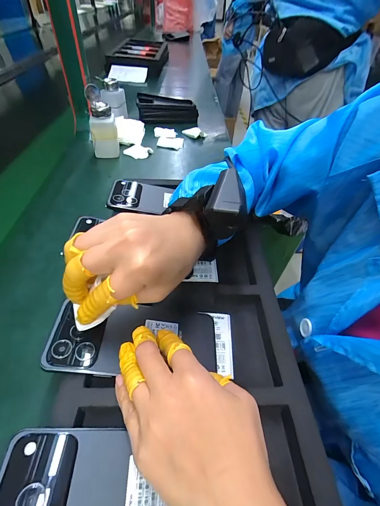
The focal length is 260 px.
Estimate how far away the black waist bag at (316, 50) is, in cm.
83.2
